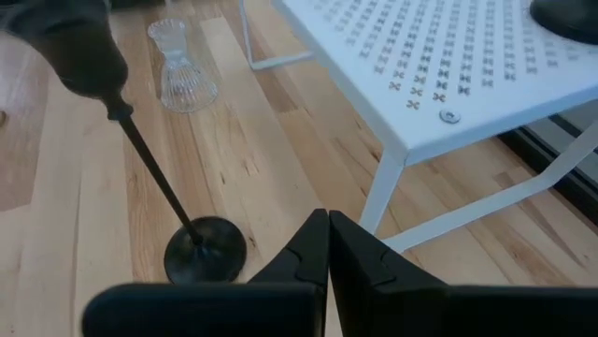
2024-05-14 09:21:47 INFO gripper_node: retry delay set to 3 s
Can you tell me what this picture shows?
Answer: A black stand with a round base and a clear, narrow-waisted glass vessel stand on a light wooden surface beside a white perforated rack, with part of a black gripper at the bottom edge.
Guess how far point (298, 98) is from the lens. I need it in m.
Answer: 0.385
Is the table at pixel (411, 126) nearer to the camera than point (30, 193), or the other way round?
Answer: table at pixel (411, 126)
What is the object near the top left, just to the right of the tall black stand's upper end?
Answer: It is a clear glass vessel with a narrow waist, which looks like a vase.
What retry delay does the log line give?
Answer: The log line gives a retry delay of 3 s.
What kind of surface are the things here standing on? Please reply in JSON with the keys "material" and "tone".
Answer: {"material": "wood", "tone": "light brown"}
